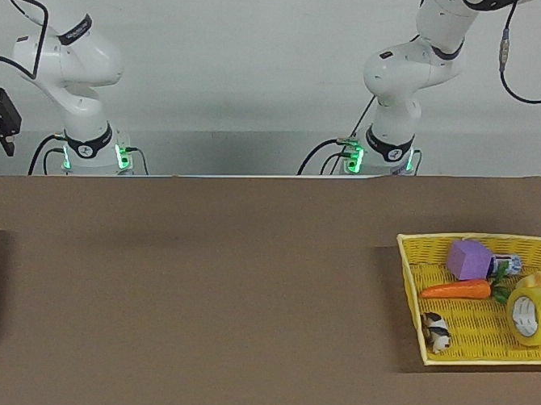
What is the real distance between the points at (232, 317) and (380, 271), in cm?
34.4
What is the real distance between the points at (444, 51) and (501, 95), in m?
0.939
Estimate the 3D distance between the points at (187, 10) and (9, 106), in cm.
106.8
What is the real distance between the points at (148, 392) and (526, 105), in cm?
177.3
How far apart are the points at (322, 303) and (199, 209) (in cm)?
37.4
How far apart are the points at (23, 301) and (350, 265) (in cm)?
70.2
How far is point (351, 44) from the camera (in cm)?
163.0
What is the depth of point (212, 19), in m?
1.559
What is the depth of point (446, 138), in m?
1.952
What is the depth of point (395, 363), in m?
0.953
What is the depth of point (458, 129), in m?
1.926
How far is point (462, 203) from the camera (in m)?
1.195
